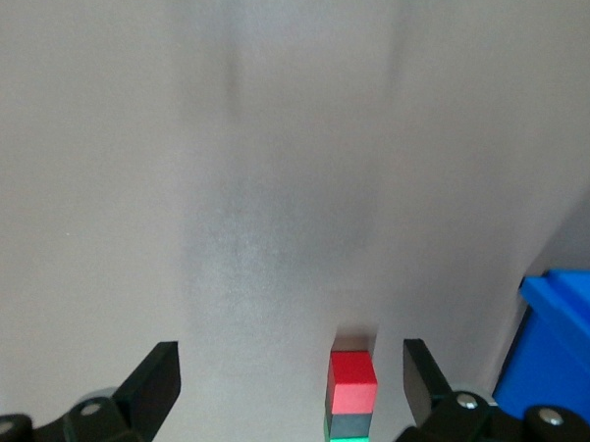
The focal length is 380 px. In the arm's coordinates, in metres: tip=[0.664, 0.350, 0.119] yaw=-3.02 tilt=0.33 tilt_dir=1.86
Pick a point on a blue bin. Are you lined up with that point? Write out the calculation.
Blue bin: at (567, 363)
Where the gripper would land: (289, 218)
Error right in the picture ≈ 0.200 m
Error up in the picture ≈ -0.100 m
Picture right, in the arm's axes = (cos(yaw), sin(yaw)) = (cos(-3.02), sin(-3.02)) = (-0.993, -0.121)
Picture up, in the arm's axes = (-sin(yaw), cos(yaw)) = (0.121, -0.993)
Move = error right * picture right + error up * picture up = 0.200 * (-0.993, -0.121) + (-0.100) * (0.121, -0.993) = (-0.211, 0.075) m
New position = tip + move = (0.664, 0.350) + (-0.211, 0.075) = (0.453, 0.425) m
Length of the move = sqrt((-0.211)^2 + 0.075^2) = 0.224 m
Lined up (within 0.02 m)? 0.224 >= 0.02, so no
